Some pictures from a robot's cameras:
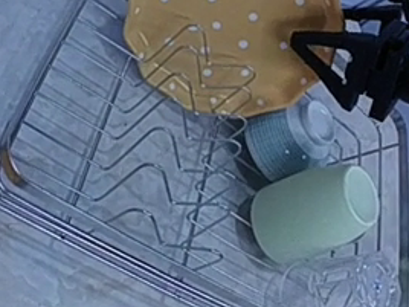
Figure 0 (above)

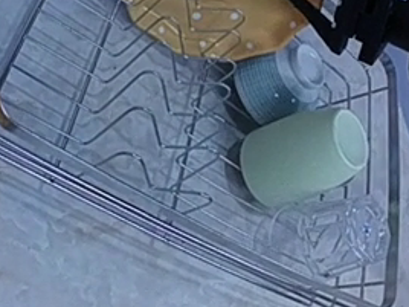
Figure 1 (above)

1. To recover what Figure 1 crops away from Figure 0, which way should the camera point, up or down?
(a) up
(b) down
(a)
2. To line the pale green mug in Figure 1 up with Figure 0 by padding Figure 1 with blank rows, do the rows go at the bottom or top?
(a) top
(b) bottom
(a)
